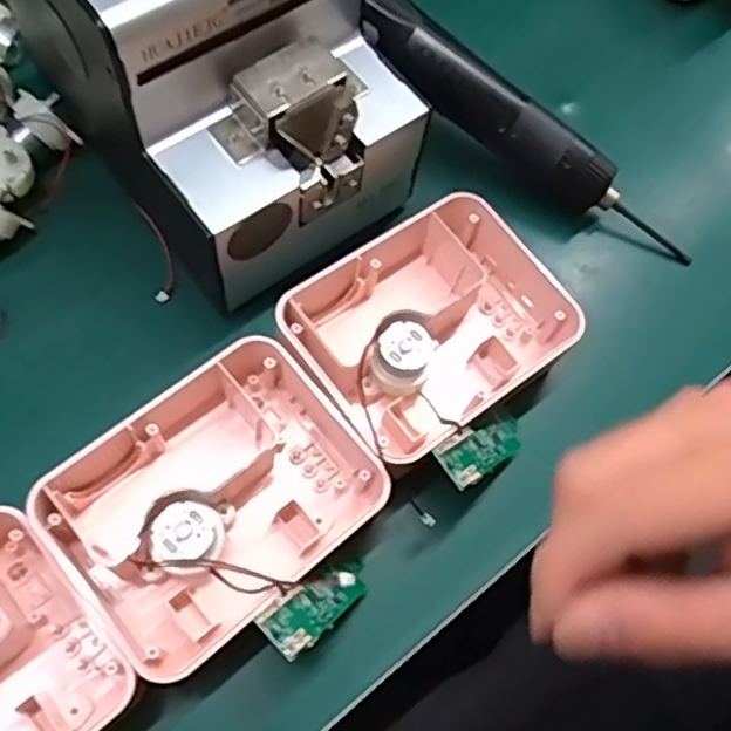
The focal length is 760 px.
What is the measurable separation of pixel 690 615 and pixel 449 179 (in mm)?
298

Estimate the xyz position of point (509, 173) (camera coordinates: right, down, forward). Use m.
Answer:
(0.081, -0.108, 0.430)

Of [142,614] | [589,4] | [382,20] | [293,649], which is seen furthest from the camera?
[589,4]

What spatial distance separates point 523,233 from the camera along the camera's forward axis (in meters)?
0.45

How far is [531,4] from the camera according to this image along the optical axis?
0.53 m

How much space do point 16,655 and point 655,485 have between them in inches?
10.50

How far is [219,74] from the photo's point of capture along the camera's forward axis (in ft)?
1.14

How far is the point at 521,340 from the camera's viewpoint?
400 mm

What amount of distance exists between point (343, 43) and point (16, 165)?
6.98 inches

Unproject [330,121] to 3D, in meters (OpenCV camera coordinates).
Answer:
(-0.016, -0.110, 0.343)

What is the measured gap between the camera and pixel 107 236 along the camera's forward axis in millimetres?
405

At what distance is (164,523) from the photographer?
12.46 inches

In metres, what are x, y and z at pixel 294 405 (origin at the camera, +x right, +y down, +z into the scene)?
(-0.034, 0.020, 0.372)

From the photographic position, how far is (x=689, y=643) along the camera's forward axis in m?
0.21

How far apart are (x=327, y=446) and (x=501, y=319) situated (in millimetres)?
116

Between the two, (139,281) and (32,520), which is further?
(139,281)

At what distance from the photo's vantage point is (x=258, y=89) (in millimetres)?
326

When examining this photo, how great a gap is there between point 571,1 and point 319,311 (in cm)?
30.3

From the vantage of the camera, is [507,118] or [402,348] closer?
[402,348]

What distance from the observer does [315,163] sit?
349mm

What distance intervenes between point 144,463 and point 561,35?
0.40 metres

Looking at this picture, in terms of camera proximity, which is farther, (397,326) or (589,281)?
(589,281)

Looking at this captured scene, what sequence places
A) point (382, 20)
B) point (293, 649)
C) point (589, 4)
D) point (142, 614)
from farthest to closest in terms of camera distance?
1. point (589, 4)
2. point (382, 20)
3. point (142, 614)
4. point (293, 649)
